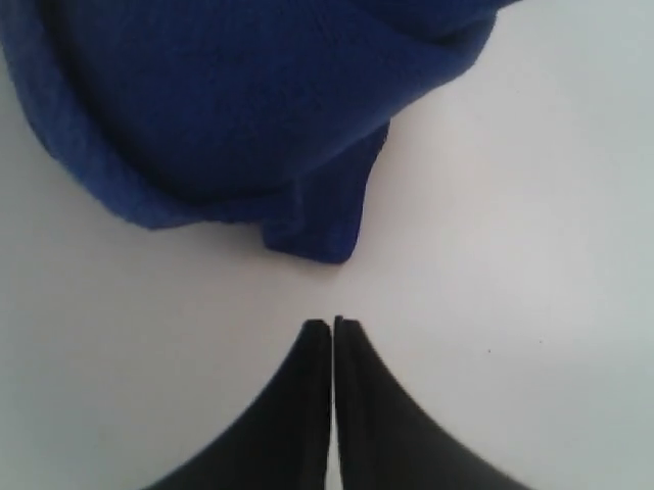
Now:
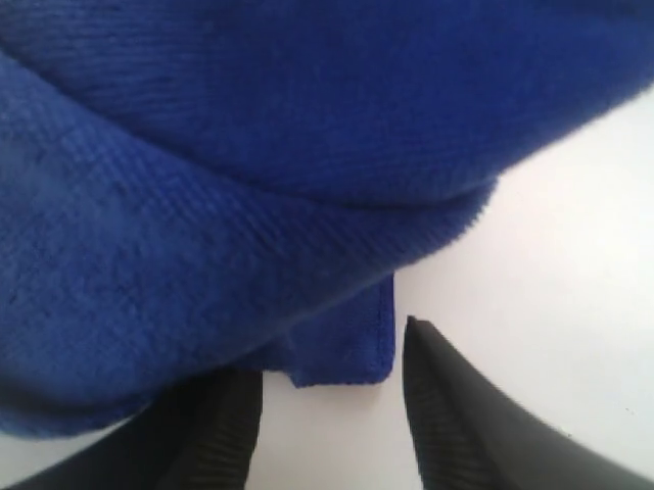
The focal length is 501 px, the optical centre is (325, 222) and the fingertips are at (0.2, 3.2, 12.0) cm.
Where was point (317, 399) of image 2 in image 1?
[282, 267]
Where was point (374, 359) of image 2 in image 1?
[337, 244]
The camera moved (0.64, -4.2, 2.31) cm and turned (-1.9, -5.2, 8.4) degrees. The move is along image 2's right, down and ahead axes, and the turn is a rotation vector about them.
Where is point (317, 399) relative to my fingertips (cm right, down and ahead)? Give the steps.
Same point in image 1: (282, 267)
Lens distortion: small
Corrected for the turn = (282, 267) rotated by (1.9, 5.2, -8.4) degrees = (333, 253)
Parallax in y = 253 - 399 = -146 px
Pixels from centre = 253 - 222 = 31 px
Depth = (focal length * move down - pixels from centre * move ahead) / parallax = (501 * (-4.2) - 31 * 2.31) / (-146) = (-2104.2 - 71.61) / (-146) = -2175.81 / (-146) = 14.9 cm
Right of the camera = (x - centre x) * depth / focal length = (317 - 325) * 14.9 / 501 = -0.2 cm
Down from the camera = (y - centre y) * depth / focal length = (399 - 222) * 14.9 / 501 = 5.3 cm
From the fingertips = (right, down, depth) - fingertips = (-0.2, 5.3, 14.9) - (0.2, 3.2, 12.0) = (-0.4, 2.1, 2.9) cm
Between the fingers? no
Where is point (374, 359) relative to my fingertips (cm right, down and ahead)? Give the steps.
Same point in image 1: (337, 244)
Lens distortion: small
Corrected for the turn = (337, 244) rotated by (1.9, 5.2, -8.4) degrees = (384, 222)
Parallax in y = 222 - 359 = -137 px
Pixels from centre = 222 - 222 = 0 px
Depth = (focal length * move down - pixels from centre * move ahead) / parallax = (501 * (-4.2) - 0 * 2.31) / (-137) = (-2104.2 - 0) / (-137) = -2104.2 / (-137) = 15.4 cm
Right of the camera = (x - centre x) * depth / focal length = (374 - 325) * 15.4 / 501 = 1.5 cm
Down from the camera = (y - centre y) * depth / focal length = (359 - 222) * 15.4 / 501 = 4.2 cm
From the fingertips = (right, down, depth) - fingertips = (1.5, 4.2, 15.4) - (0.2, 3.2, 12.0) = (1.3, 1.0, 3.4) cm
Between the fingers? no
